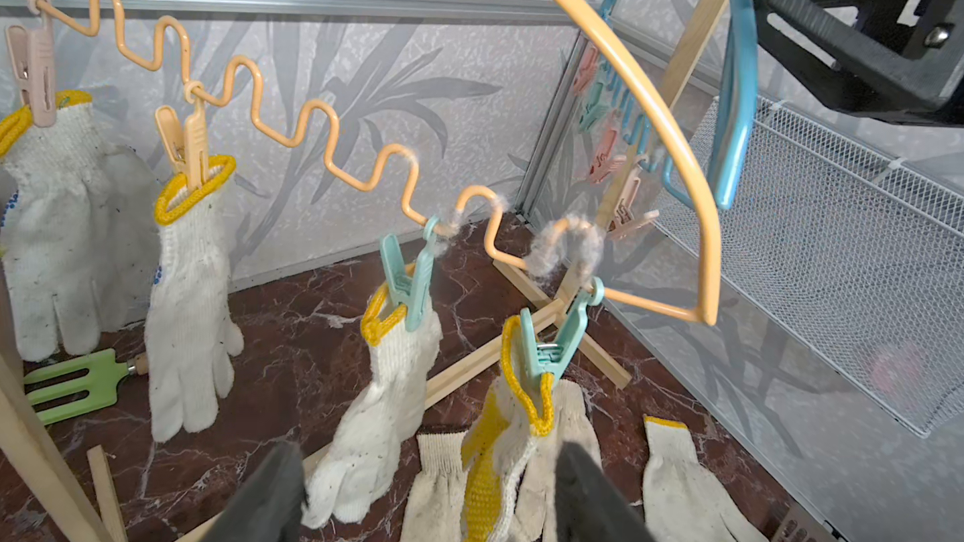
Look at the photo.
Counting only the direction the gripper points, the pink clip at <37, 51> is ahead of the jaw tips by 7.9 in.
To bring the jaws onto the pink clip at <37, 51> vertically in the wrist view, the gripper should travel 2.0 in up.
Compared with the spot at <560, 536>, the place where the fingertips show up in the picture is higher.
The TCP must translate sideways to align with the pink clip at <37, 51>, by 8.5 in to the left.
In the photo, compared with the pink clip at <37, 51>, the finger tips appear lower.
